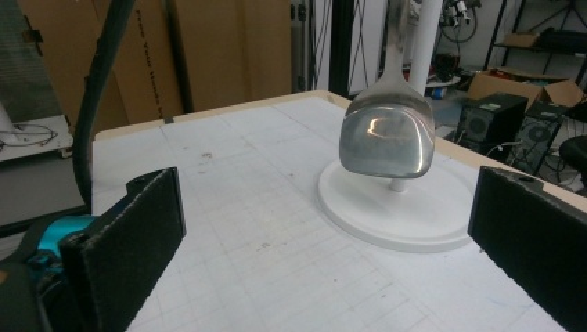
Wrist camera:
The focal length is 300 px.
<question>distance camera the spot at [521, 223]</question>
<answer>7 centimetres</answer>
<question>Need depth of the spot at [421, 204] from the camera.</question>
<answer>36 centimetres</answer>
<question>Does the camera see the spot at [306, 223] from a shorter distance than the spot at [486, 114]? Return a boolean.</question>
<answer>True</answer>
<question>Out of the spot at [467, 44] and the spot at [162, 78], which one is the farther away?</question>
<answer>The spot at [467, 44]</answer>
